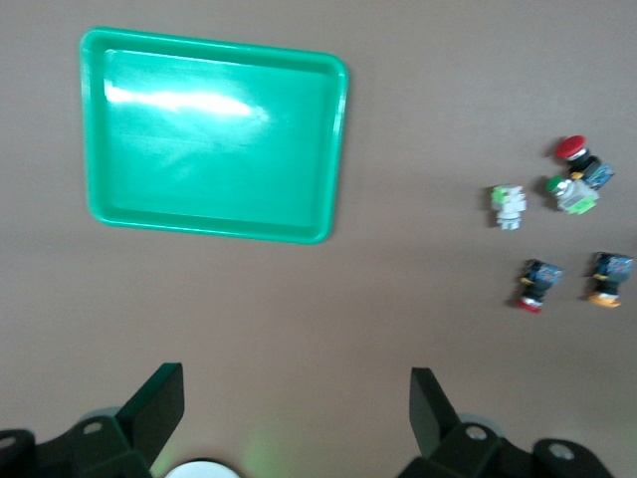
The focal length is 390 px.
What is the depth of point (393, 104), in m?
0.529
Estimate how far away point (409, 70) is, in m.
0.518
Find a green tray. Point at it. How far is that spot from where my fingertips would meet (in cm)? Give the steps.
Where the fingertips would meet: pixel (297, 389), depth ≈ 16.4 cm
Green tray: pixel (213, 136), depth ≈ 53.2 cm
Forward = object depth - fingertip depth = 53.2 - 16.4 = 36.8 cm
Right of the fingertips ≈ -13.9 cm
Down from the fingertips ≈ -20.9 cm
Total distance = √(forward² + right² + down²) = √(36.8² + (-13.9)² + (-20.9)²) = 44.5 cm
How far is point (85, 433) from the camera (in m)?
0.101
